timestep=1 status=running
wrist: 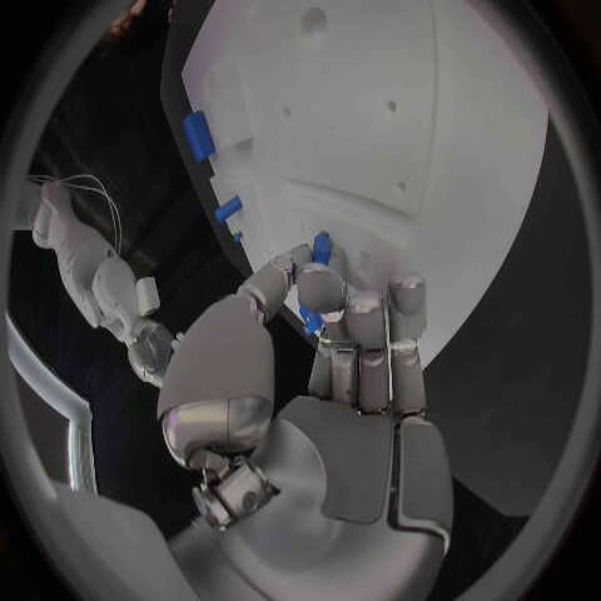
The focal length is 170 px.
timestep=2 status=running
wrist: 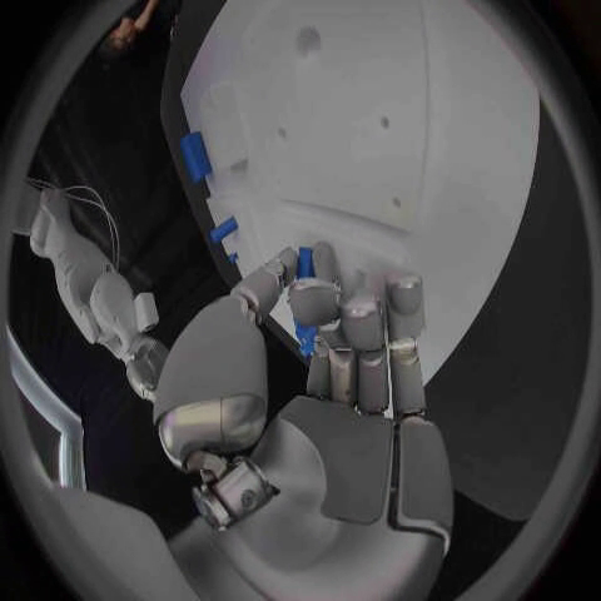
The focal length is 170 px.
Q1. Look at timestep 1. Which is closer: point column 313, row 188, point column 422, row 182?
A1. point column 422, row 182

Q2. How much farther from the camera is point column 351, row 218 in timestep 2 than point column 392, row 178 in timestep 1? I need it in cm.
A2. 3.0cm

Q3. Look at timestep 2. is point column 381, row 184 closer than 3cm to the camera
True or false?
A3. false

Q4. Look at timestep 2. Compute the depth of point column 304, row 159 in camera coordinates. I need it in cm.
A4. 9.4cm

